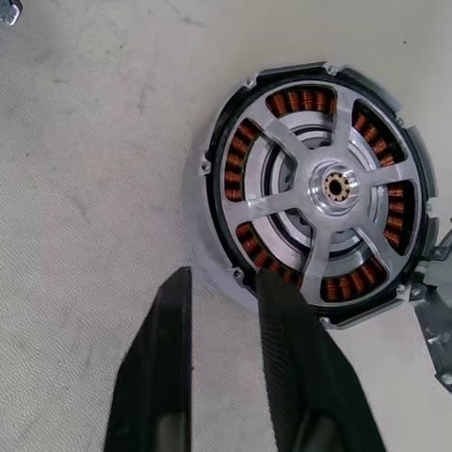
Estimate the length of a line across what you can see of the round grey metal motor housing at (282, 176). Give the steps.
Actual size ≈ 8.1 cm
Edges: (210, 124), (411, 268)
Apparent size = √((411 - 210)² + (268 - 124)²) = 247 px
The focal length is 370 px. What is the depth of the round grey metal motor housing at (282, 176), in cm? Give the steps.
Distance from the camera = focal length × actual size / apparent size = 370 × 8.1 / 247 = 12.1 cm
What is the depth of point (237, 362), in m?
0.128
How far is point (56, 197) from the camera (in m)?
0.120
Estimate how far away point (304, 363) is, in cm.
6.5
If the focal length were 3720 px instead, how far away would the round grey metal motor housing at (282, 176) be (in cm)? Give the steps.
Distance from the camera = focal length × actual size / apparent size = 3720 × 8.1 / 247 = 122.0 cm
